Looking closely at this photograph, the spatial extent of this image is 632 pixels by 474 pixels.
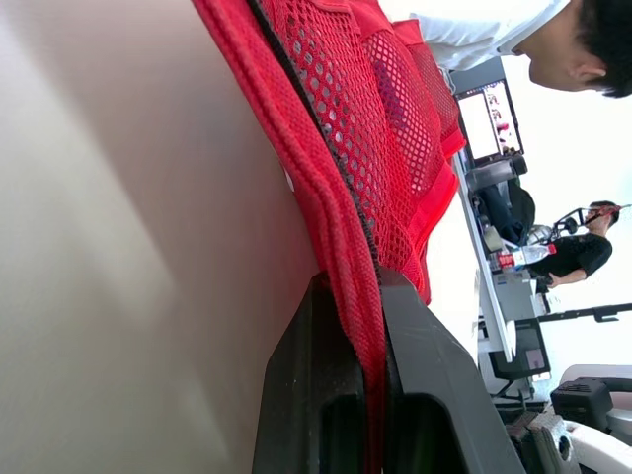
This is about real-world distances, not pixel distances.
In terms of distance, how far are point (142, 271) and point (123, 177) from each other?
2.1cm

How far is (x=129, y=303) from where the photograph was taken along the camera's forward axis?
3.00 inches

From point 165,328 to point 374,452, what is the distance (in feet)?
0.154

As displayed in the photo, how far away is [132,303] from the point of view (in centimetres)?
7.7

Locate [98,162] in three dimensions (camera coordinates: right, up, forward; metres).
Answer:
(-0.045, 0.016, 0.079)

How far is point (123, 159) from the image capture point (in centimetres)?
8.3

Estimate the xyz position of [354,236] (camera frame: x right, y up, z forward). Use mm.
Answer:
(6, 1, 65)

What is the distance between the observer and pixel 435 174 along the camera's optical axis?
0.175 m

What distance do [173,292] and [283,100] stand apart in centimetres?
4.7

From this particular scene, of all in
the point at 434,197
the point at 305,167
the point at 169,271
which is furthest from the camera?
the point at 434,197

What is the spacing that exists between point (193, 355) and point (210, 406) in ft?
0.037

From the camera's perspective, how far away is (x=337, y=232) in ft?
0.208

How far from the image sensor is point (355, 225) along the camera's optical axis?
0.212 ft

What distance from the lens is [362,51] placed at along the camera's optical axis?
0.144 m

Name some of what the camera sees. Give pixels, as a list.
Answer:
- person (495, 30)

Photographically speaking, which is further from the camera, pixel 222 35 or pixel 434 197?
pixel 434 197

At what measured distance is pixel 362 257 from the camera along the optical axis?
6.5 cm
